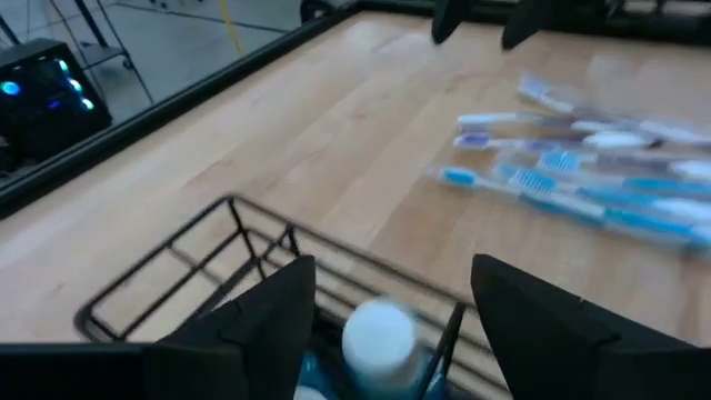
How distant is the toothbrush at (626, 221) from the gripper fingertips?
Answer: The toothbrush at (626, 221) is 22 centimeters away.
